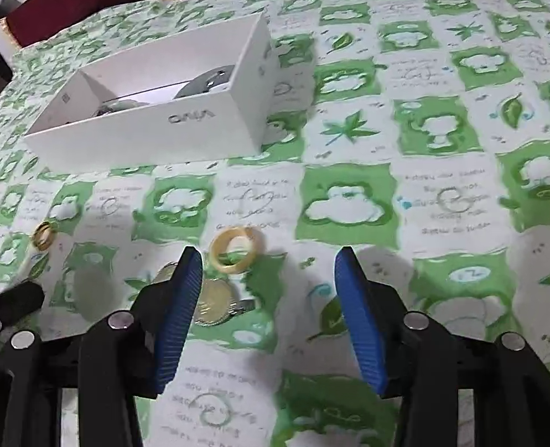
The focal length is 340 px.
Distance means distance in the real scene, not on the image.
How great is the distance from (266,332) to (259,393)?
2.5cm

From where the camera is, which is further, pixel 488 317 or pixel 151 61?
pixel 151 61

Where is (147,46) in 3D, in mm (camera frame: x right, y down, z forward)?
(-101, -137, 228)

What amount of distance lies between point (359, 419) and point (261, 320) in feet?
0.180

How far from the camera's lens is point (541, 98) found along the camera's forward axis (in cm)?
14.2

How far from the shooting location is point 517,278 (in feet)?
0.350

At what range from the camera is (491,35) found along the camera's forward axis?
0.183 meters

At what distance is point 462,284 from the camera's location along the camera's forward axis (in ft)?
0.376

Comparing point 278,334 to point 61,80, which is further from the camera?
point 61,80

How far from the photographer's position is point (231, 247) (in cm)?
15.6

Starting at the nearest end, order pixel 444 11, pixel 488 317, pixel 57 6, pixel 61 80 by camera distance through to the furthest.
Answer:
1. pixel 488 317
2. pixel 444 11
3. pixel 61 80
4. pixel 57 6

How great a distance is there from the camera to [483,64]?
170mm

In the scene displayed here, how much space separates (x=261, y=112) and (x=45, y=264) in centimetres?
17.1

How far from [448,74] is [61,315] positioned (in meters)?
0.266

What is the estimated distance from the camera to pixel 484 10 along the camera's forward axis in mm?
202

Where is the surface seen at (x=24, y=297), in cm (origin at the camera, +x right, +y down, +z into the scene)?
(-13.7, 4.7, 14.9)

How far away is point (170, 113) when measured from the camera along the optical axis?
0.166 metres

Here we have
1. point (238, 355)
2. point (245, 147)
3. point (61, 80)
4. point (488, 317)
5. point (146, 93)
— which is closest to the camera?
point (488, 317)

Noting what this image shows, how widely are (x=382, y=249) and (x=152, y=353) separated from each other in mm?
97

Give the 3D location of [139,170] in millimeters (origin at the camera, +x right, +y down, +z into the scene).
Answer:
(-89, -33, 209)

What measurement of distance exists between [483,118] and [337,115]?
3.27 inches

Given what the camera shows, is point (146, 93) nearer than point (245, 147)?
No

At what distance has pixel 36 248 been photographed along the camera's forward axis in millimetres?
195
